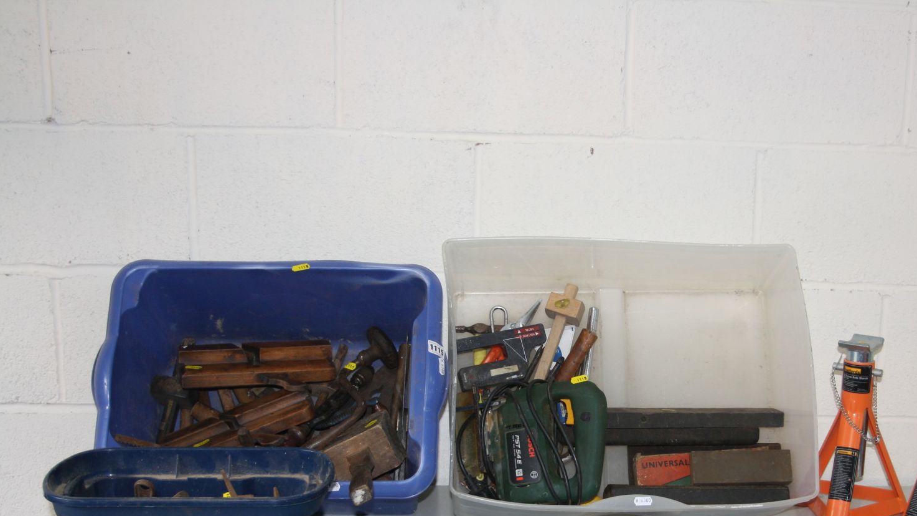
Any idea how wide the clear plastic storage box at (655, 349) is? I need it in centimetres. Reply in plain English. Best guess: 59 cm.
